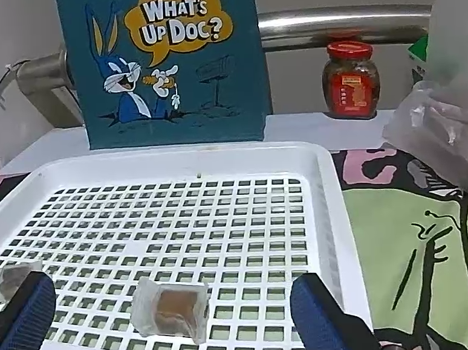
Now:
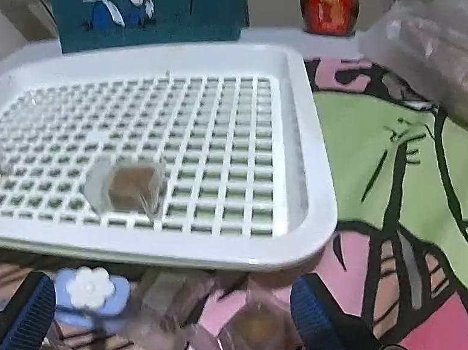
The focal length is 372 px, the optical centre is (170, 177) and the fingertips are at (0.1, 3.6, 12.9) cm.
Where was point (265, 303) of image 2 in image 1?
out of view
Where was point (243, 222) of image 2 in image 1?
[284, 342]
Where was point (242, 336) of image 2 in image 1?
out of view
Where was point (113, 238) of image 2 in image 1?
out of view
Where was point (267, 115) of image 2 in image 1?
[301, 223]
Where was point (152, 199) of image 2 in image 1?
[196, 323]
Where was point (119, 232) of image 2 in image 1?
out of view
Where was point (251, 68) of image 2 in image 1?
[282, 169]
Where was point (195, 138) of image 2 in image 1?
[232, 251]
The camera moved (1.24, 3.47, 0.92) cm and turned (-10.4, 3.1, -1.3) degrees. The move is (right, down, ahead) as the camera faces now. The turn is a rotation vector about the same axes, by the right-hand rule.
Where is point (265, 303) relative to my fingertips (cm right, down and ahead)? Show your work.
Match in image 1: out of view, so can't triangulate
Estimated depth ≈ 15.2 cm
Right of the camera ≈ 4.2 cm
Down from the camera ≈ 5.5 cm
From the fingertips = (right, down, depth) - fingertips = (4.2, 5.5, 15.2) - (0.1, 3.6, 12.9) = (4.1, 1.9, 2.3) cm
If I closed now, would that point be between the fingertips? no
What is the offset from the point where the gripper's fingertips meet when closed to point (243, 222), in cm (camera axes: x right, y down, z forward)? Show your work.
Match in image 1: (284, 342)
Lens distortion: too large to triangulate
Estimated depth ≈ 19.4 cm
Right of the camera = (x - centre x) * depth / focal length = (243 - 170) * 19.4 / 372 = 3.8 cm
Down from the camera = (y - centre y) * depth / focal length = (222 - 177) * 19.4 / 372 = 2.3 cm
From the fingertips = (right, down, depth) - fingertips = (3.8, 2.3, 19.4) - (0.1, 3.6, 12.9) = (3.7, -1.3, 6.5) cm
If I closed now, would that point be between the fingertips? no
